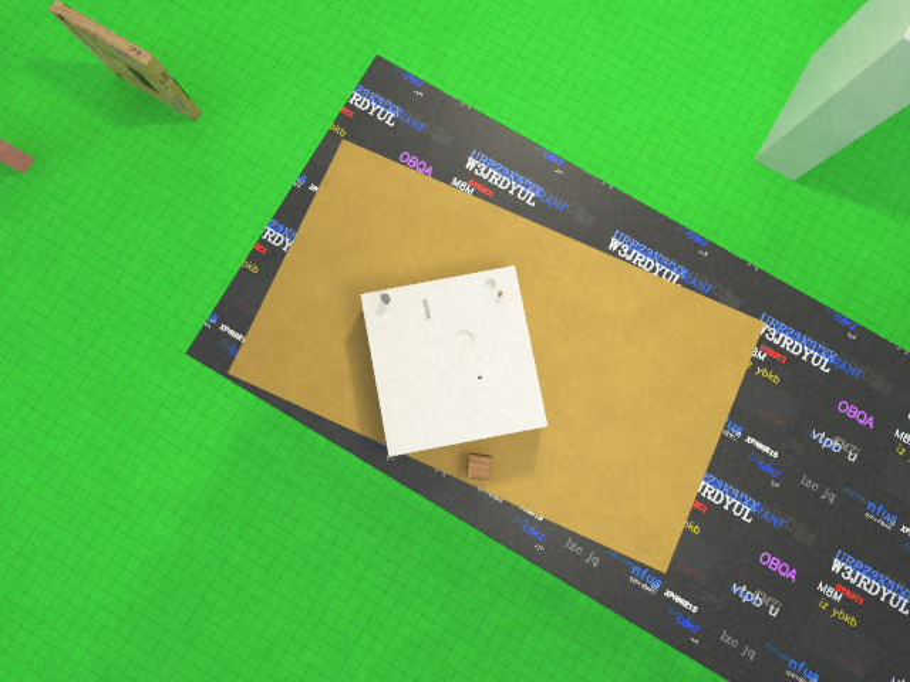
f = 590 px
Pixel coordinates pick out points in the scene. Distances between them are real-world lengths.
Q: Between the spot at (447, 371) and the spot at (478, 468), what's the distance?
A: roughly 13.6 centimetres
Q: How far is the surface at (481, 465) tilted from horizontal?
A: roughly 1 deg
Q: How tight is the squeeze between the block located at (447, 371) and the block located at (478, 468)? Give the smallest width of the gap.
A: roughly 1.8 centimetres
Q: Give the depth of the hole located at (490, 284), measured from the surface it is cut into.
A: roughly 0.7 centimetres
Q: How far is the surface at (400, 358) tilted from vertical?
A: roughly 90 deg
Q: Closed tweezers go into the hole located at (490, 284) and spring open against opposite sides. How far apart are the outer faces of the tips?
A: roughly 1.4 centimetres
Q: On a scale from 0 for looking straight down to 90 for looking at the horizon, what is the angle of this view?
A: roughly 6 deg
